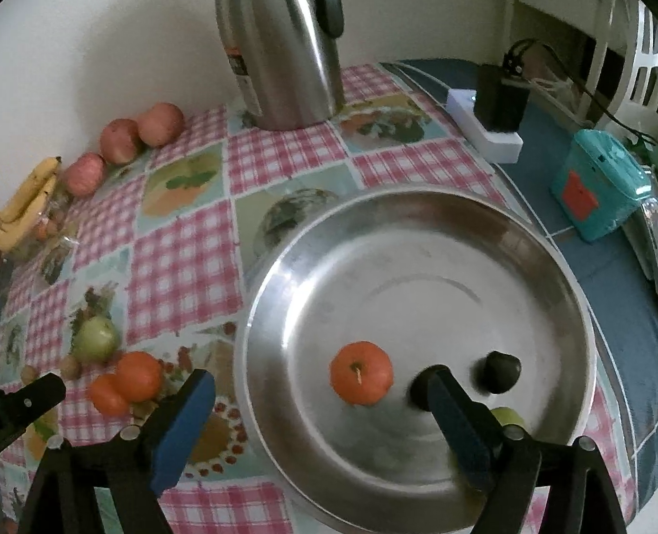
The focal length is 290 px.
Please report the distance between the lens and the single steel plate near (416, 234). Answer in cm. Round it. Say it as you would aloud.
Twenty-one centimetres.
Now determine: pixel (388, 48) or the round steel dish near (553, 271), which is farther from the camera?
Pixel (388, 48).
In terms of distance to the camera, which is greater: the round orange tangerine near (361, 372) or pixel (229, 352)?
Pixel (229, 352).
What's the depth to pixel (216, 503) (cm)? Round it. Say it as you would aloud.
Thirteen centimetres.
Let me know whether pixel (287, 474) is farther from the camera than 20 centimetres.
No.
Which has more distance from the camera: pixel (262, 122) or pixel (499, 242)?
Pixel (262, 122).
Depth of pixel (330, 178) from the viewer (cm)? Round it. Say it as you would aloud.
Twenty-six centimetres.
